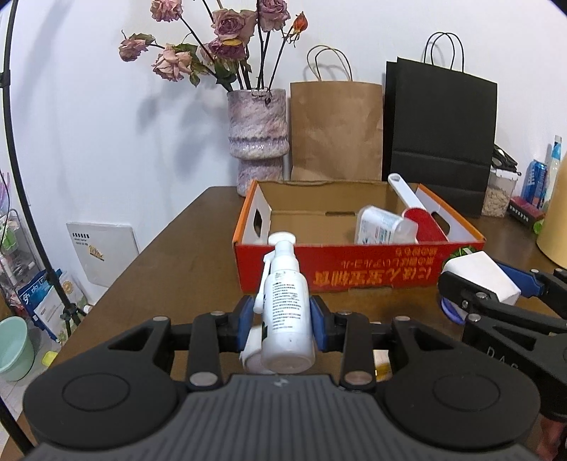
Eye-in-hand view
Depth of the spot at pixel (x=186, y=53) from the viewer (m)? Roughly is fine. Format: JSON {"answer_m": 0.37}
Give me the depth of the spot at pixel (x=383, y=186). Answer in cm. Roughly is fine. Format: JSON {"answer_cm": 48}
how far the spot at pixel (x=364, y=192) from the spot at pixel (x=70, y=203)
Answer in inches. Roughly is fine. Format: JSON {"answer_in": 43}
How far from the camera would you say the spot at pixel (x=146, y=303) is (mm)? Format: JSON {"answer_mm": 296}
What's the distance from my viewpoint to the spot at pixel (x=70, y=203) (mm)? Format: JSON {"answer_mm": 826}
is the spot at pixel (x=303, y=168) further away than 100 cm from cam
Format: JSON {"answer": false}
